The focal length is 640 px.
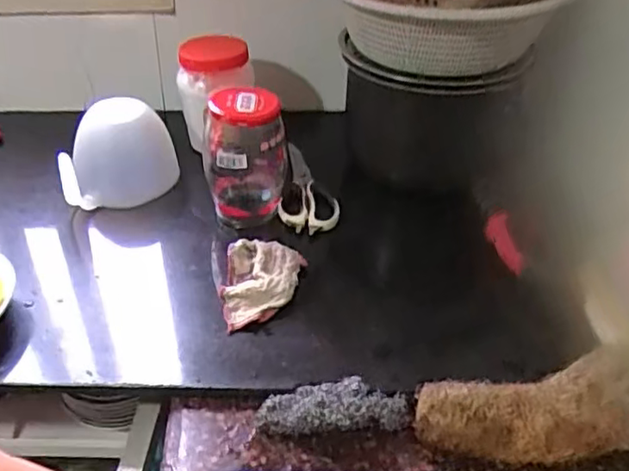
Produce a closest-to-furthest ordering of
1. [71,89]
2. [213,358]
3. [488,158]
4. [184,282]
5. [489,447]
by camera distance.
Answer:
[489,447]
[213,358]
[184,282]
[488,158]
[71,89]

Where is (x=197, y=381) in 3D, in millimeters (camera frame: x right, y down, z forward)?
(-112, 139, 599)

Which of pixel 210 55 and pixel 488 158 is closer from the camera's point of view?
pixel 488 158

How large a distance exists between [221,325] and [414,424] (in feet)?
0.707

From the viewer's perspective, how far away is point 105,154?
916 mm

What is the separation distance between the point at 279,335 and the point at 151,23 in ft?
1.931

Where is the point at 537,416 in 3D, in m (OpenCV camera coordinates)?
(0.182, 0.150, 0.548)

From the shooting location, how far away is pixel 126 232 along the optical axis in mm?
842

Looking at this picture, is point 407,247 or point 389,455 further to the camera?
point 407,247

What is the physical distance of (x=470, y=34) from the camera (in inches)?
27.48

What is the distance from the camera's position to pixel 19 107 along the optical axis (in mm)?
1037

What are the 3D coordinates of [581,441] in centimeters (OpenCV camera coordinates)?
(21.6, 16.8, 54.5)

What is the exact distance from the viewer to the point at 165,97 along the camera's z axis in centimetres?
114.5

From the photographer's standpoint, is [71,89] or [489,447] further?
[71,89]

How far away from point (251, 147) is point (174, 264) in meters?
0.165

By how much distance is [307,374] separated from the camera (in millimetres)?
598

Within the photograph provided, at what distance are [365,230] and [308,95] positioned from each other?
14.40 inches

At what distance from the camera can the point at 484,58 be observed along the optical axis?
73.9 cm

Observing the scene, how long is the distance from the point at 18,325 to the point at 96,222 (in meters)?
0.218

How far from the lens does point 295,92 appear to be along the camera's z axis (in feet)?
3.543

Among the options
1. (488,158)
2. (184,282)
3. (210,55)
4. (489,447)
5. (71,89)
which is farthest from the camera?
(71,89)

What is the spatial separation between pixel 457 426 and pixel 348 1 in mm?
450

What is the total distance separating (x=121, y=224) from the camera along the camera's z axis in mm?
832
